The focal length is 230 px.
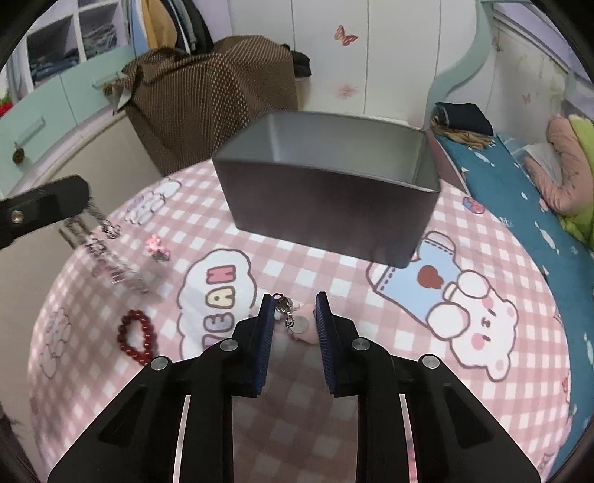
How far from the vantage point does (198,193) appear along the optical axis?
9.14 inches

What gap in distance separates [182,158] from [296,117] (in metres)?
0.77

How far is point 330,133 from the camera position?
0.19 metres

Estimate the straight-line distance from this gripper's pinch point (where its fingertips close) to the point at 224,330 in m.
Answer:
0.05

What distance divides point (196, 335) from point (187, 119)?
0.74m

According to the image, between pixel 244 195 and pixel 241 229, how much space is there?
1.60 inches

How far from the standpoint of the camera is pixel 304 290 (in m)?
0.15

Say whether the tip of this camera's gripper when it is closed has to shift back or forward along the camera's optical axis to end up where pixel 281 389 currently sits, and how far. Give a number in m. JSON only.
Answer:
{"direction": "back", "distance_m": 0.019}

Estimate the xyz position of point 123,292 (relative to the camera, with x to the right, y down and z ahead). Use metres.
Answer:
(-0.148, 0.039, 0.159)

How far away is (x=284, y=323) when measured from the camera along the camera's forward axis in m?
0.14

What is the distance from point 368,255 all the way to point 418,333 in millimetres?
64

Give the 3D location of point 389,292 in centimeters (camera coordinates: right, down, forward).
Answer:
(6.5, 3.0, 14.1)

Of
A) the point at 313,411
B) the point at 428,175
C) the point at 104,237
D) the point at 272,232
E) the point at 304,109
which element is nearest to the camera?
the point at 313,411

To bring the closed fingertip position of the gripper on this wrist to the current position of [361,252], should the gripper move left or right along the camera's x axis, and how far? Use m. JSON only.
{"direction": "right", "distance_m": 0.047}

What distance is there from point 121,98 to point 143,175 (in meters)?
0.35

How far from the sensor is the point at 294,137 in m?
0.20

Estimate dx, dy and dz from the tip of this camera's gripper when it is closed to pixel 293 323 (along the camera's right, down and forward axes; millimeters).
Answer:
(0, 9, 4)

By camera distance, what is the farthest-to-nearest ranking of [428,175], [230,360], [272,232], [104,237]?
1. [104,237]
2. [272,232]
3. [428,175]
4. [230,360]

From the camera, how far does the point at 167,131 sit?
671 millimetres

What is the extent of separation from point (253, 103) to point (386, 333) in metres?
0.72

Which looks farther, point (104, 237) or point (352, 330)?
point (104, 237)

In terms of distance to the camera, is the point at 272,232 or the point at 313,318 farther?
the point at 272,232

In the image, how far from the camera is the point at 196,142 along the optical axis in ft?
2.25

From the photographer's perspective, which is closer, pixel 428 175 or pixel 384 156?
pixel 428 175

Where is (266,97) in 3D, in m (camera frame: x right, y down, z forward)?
(-0.086, -0.523, 0.676)

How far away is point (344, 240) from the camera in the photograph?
152 millimetres

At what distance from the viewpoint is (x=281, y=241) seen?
0.583 ft
